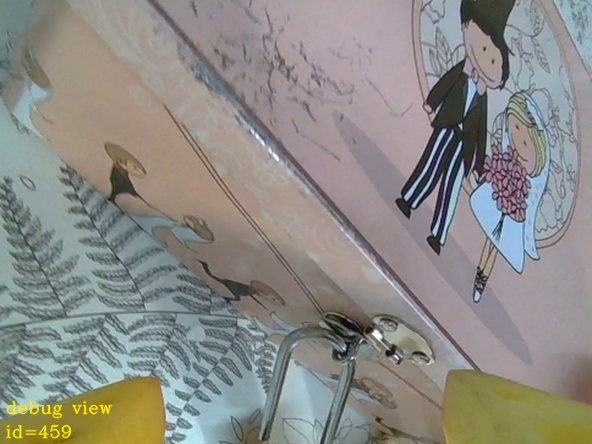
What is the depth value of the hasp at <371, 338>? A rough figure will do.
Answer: Roughly 13 cm.
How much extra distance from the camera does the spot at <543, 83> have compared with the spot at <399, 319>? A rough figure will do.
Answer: It's 7 cm deeper.
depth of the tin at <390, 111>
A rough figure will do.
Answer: 12 cm or so.
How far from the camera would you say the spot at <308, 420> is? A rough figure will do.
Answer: Its depth is about 20 cm.
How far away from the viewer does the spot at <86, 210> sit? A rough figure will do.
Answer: About 15 cm from the camera.
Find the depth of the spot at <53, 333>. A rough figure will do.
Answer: 14 cm from the camera.
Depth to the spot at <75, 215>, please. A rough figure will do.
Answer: The spot at <75, 215> sits about 15 cm away.
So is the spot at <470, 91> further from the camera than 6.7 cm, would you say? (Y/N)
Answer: Y
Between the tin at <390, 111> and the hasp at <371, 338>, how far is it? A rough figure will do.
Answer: About 6 cm apart.
